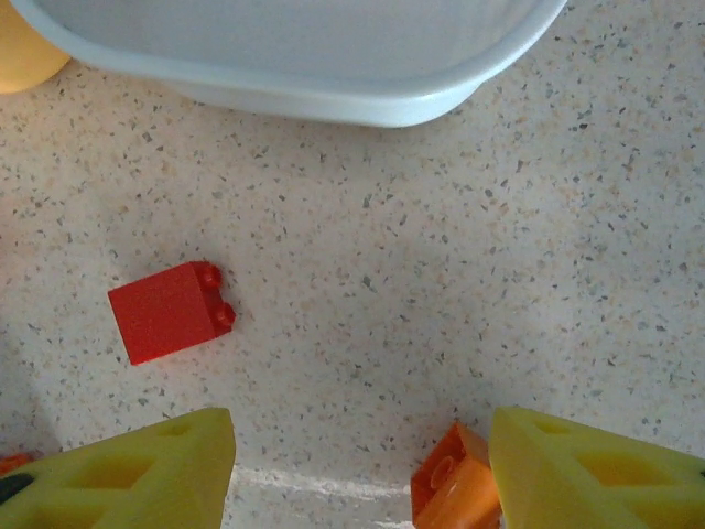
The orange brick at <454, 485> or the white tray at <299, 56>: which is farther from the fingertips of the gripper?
white tray
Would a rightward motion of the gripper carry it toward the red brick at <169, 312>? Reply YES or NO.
NO
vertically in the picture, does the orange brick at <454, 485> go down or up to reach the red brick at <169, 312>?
up
